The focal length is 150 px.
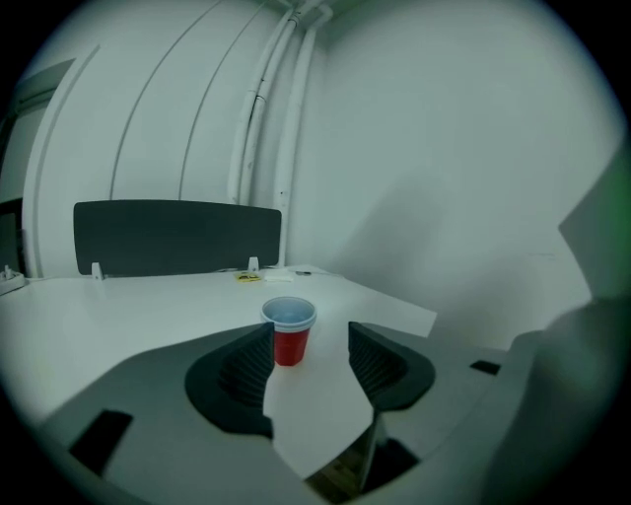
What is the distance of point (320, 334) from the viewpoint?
0.830 feet

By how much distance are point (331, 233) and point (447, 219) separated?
51.8cm

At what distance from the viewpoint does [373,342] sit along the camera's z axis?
6.9cm

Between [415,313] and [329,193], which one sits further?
[329,193]

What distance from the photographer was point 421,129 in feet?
1.329

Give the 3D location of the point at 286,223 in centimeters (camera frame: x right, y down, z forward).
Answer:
(-13.9, -13.2, 67.5)

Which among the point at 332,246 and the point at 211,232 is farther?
the point at 332,246

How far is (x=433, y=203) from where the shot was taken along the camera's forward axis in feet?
1.378

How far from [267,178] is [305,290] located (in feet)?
1.834

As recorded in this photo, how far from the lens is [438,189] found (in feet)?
1.317

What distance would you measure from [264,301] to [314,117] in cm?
106.2

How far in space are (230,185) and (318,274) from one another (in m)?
0.501

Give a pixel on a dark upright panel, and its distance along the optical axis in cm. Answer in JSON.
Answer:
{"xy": [177, 238], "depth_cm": 38.2}

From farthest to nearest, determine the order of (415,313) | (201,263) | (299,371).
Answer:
(201,263)
(415,313)
(299,371)

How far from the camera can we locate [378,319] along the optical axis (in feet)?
1.028

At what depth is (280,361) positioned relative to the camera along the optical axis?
0.173m

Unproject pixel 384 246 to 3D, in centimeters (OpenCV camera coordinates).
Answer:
(27.0, -2.3, 56.7)

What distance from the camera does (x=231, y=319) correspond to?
26.3 cm
